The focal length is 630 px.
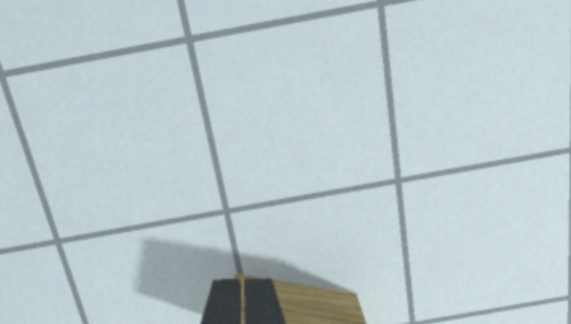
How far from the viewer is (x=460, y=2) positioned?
194mm

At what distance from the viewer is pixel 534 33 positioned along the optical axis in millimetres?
199

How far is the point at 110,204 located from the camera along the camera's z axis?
207 mm

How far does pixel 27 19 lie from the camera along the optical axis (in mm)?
184

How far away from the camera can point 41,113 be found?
0.195 meters

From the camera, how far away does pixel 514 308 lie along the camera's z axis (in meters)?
0.235

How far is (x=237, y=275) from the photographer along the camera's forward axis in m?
0.220

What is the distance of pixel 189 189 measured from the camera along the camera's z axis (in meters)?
0.208

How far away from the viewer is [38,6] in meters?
0.183

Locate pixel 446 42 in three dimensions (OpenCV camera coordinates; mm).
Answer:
(49, -37, 198)
